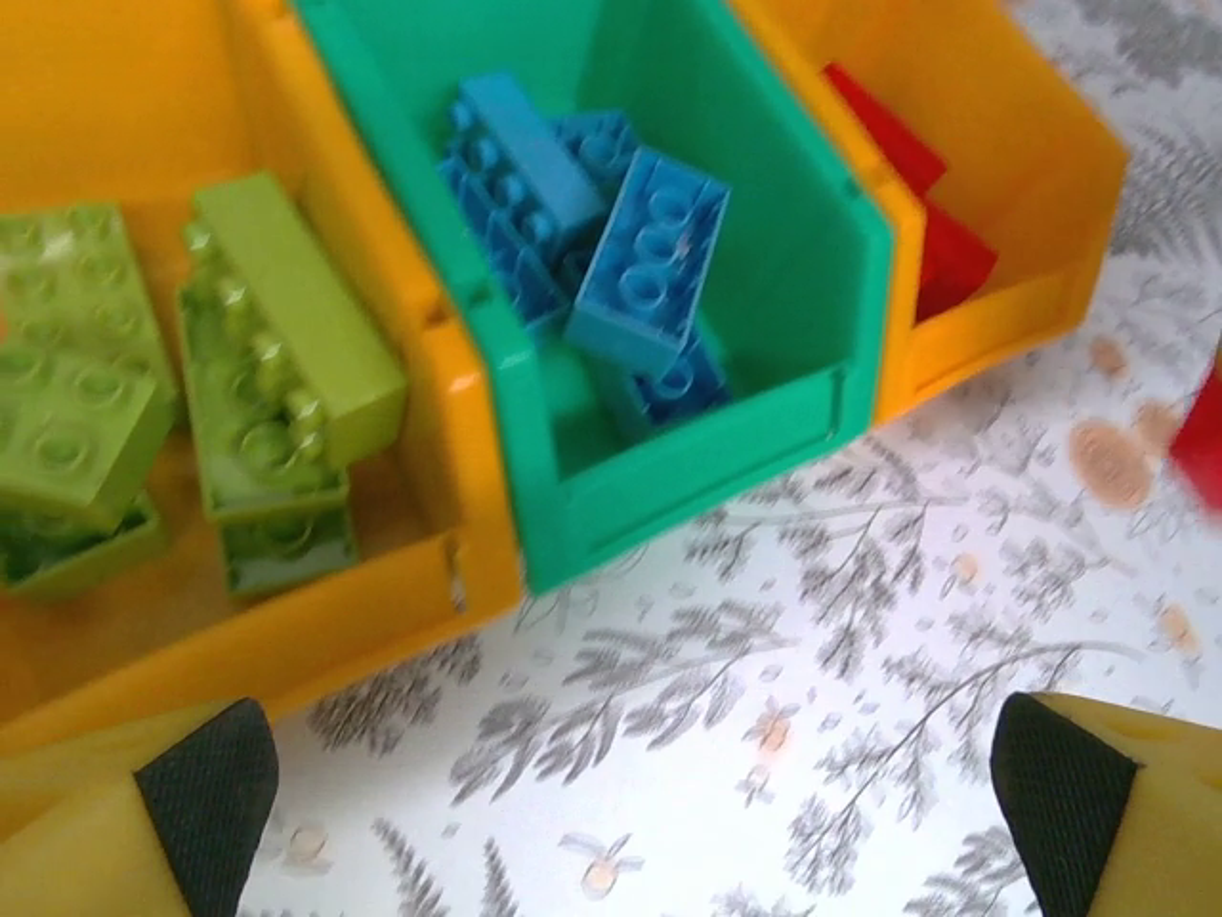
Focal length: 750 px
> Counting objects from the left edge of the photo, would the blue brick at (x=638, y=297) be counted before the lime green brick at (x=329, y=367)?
No.
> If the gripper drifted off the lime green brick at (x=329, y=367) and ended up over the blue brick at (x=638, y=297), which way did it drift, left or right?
Right.
